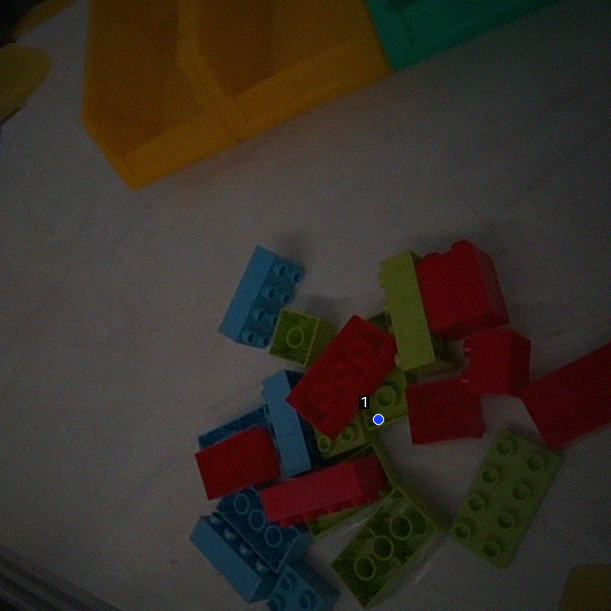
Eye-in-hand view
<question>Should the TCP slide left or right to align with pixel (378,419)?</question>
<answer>Right</answer>
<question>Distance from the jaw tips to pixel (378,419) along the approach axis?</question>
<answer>24 cm</answer>
